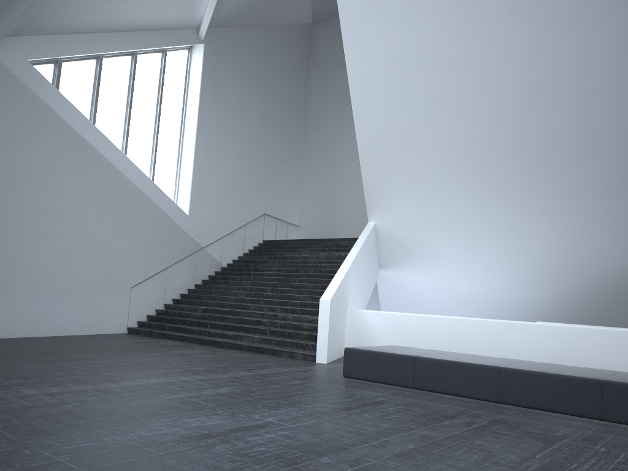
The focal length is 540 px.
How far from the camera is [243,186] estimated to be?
20869 mm

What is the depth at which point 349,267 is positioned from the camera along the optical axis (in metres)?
12.9

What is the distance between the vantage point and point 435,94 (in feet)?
38.8

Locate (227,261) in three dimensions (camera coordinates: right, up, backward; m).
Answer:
(-3.15, -0.95, -19.89)

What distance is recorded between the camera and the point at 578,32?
29.8 ft

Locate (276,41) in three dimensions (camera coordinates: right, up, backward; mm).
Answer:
(-1611, 8291, -23231)

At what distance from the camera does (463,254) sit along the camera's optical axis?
1512cm

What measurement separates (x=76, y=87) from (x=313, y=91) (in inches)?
545

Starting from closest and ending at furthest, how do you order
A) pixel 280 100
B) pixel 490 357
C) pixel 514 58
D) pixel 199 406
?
pixel 199 406 < pixel 490 357 < pixel 514 58 < pixel 280 100

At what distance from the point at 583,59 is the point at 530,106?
1.41m

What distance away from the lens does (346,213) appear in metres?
23.9

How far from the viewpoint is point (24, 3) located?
33.9ft

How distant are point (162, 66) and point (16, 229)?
25.0ft

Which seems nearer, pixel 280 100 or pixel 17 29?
pixel 17 29

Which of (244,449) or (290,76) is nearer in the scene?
(244,449)

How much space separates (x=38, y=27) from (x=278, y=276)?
930 cm

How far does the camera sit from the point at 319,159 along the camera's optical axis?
2530 centimetres

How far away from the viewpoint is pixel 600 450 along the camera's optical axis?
16.8 ft

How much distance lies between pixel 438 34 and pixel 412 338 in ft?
20.4

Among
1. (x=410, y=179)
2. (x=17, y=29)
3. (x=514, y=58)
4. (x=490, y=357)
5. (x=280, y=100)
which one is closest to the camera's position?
(x=490, y=357)

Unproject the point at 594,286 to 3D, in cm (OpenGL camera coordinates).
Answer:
(665, -120, -1290)

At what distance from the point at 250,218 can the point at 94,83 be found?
327 inches

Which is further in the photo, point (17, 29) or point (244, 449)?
point (17, 29)
